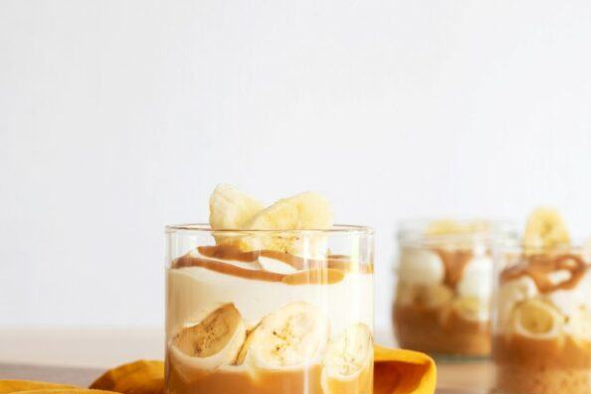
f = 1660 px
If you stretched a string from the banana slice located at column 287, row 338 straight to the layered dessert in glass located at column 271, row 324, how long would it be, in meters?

Roughly 0.008 meters in a straight line.

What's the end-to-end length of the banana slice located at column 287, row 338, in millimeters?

Roughly 38 millimeters.

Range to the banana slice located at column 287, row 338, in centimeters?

Somewhere near 62.1 centimeters.

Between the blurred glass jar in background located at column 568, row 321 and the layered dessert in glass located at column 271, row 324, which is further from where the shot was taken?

Farther: the blurred glass jar in background

